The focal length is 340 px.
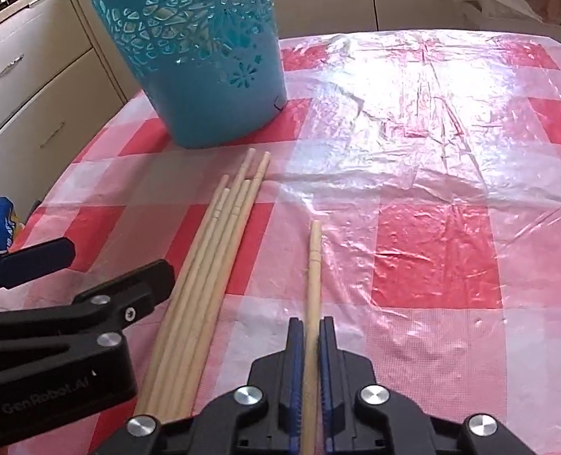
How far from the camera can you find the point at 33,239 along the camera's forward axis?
0.236 m

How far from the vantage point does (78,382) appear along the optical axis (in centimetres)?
7.8

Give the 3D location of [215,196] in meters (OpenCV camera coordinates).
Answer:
(-0.038, -0.018, 0.198)

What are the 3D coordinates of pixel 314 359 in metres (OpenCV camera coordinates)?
(0.012, 0.048, 0.118)

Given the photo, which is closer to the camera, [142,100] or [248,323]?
[248,323]

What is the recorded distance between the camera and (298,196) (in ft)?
0.600

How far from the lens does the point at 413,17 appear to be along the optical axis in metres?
0.811

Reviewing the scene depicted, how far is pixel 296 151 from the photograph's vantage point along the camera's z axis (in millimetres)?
210

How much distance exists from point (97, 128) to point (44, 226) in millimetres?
1280

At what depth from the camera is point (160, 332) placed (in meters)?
0.145

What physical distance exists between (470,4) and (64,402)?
3.024 feet

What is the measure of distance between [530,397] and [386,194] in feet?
0.383

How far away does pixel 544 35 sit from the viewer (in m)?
0.497

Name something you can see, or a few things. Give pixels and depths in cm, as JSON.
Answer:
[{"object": "cloth", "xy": [248, 249], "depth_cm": 16.8}]

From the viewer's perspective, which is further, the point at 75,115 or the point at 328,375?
the point at 75,115

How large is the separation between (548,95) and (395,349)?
0.749 ft

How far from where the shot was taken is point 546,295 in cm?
10.7

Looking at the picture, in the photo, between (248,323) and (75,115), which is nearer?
(248,323)
